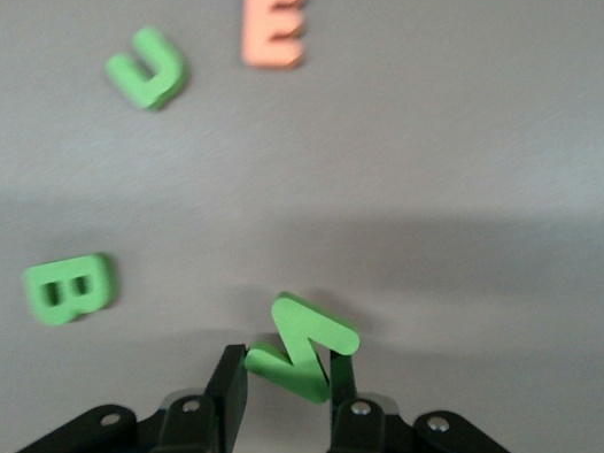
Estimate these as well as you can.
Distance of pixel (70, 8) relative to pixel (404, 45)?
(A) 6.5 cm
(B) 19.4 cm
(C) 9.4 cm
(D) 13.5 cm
(D) 13.5 cm
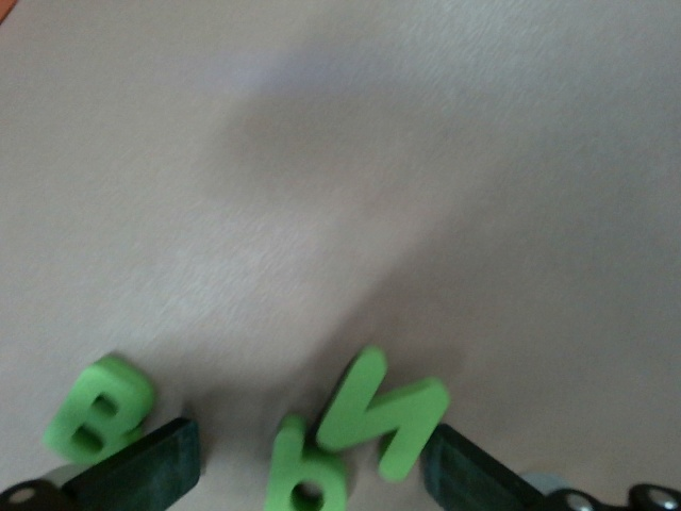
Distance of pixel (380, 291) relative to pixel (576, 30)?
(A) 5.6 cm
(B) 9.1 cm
(B) 9.1 cm
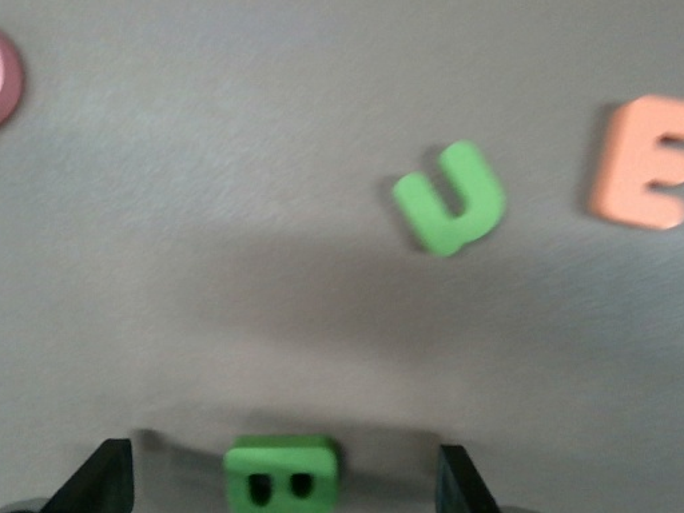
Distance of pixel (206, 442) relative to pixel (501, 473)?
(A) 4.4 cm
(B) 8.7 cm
(B) 8.7 cm
